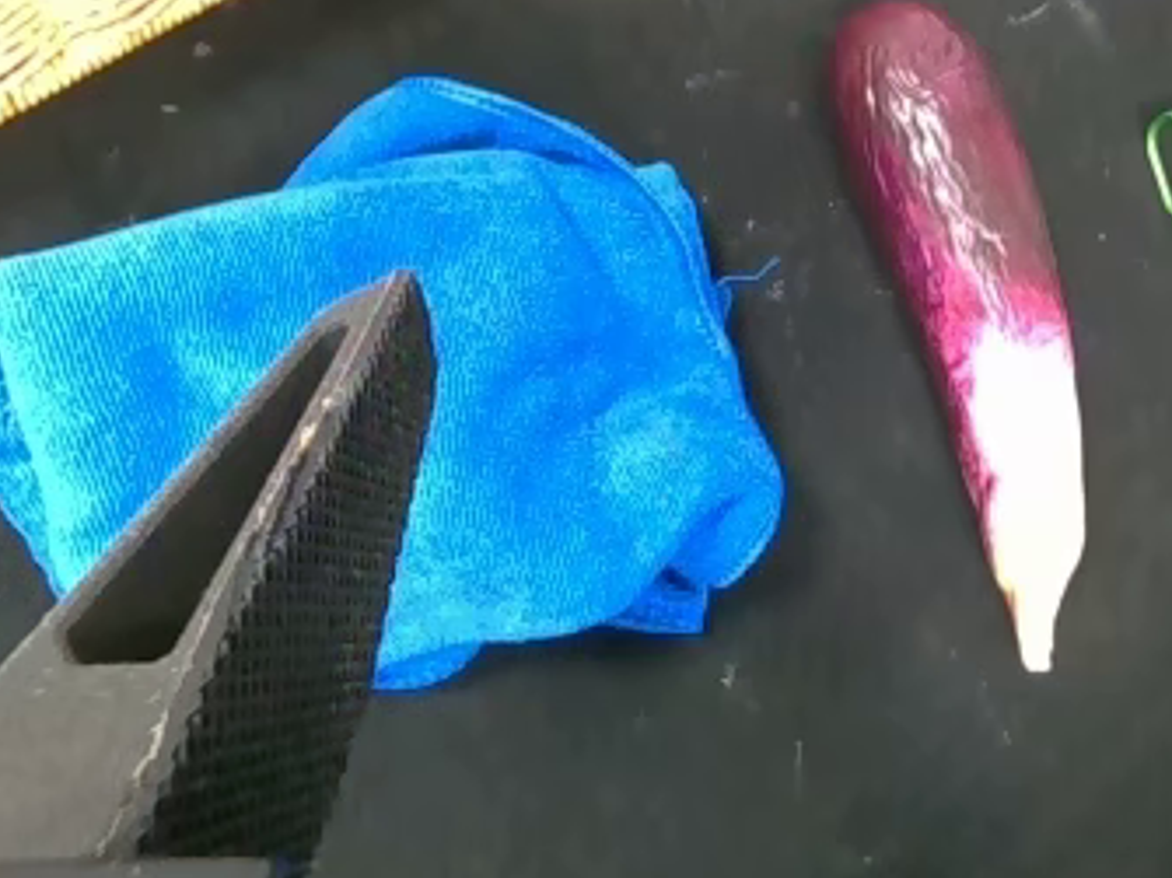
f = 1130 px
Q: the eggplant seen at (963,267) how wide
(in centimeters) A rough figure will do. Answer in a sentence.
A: The estimated width of the eggplant seen at (963,267) is 3 cm.
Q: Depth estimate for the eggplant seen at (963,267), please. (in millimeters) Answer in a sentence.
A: The eggplant seen at (963,267) appears at a camera distance of 274 mm.
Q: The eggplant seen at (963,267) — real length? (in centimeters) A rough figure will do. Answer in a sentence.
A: Measured end to end, the eggplant seen at (963,267) is approximately 15 cm.
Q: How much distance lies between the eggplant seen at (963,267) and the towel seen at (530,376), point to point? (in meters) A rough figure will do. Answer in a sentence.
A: The real-world distance between the eggplant seen at (963,267) and the towel seen at (530,376) is approximately 0.11 m.
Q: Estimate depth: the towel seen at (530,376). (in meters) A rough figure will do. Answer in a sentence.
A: In camera coordinates, the towel seen at (530,376) has a depth of 0.24 m.
